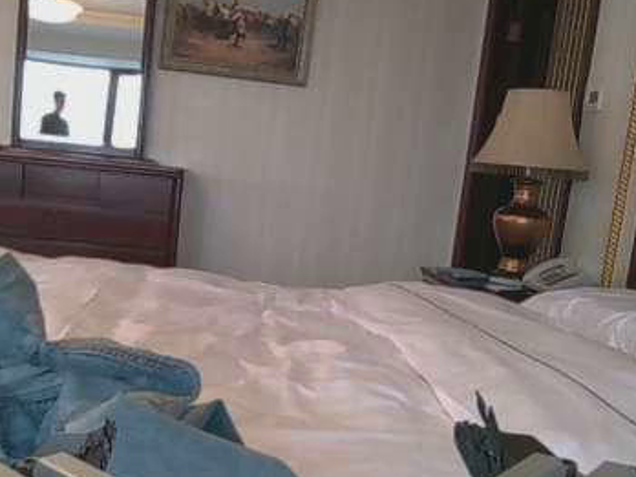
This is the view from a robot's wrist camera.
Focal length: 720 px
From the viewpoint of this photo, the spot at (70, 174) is 3.36 m away.
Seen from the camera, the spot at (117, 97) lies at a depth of 3.79 m.
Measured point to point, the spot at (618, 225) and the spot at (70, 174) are 2.38 m apart.
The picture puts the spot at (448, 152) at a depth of 4.18 m.
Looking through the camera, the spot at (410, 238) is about 4.20 m away.
